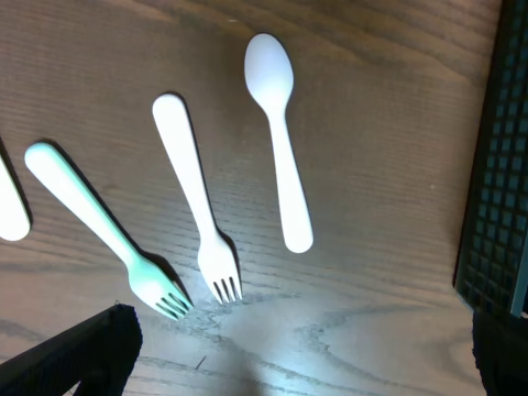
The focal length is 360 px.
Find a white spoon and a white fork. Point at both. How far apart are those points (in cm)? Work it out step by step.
White spoon: pixel (267, 64), depth ~ 25.1 cm
White fork: pixel (216, 256), depth ~ 26.9 cm
Difference across the image ~ 14.4 cm
Depth difference = 26.9 - 25.1 = 1.8 cm
Distance = sqrt(difference across the image**2 + depth difference**2) = sqrt(14.4**2 + 1.8**2) = 14.5 cm
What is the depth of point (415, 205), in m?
0.285
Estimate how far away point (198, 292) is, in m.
0.275
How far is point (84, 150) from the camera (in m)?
0.251
